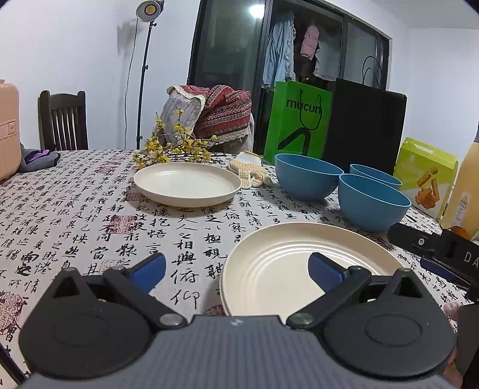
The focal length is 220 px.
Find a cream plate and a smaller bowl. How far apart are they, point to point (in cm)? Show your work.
Cream plate: at (177, 184), depth ≈ 42.7 cm
Smaller bowl: at (373, 206), depth ≈ 29.9 cm
Gap in the image plane ≈ 32.9 cm
Depth gap = 42.7 - 29.9 = 12.8 cm
Total distance = √(gap in the image plane² + depth gap²) = √(32.9² + 12.8²) = 35.3 cm
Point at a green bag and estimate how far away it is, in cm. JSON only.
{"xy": [301, 107], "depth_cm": 62.4}
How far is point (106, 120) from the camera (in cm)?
144.2
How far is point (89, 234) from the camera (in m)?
0.24
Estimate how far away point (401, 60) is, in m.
1.89
